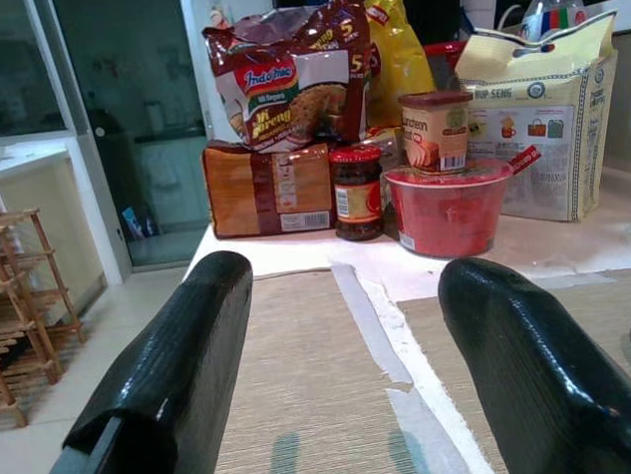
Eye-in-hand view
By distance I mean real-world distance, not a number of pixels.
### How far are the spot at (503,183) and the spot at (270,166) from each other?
about 276 millimetres

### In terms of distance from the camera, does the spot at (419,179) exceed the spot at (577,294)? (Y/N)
Y

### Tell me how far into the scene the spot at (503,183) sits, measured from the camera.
about 400 millimetres

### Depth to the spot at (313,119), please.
about 502 millimetres

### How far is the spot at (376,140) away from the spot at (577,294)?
about 292 millimetres

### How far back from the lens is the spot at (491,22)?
about 646 millimetres

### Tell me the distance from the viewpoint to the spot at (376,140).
about 519 millimetres

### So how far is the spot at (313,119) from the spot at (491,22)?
about 384 millimetres

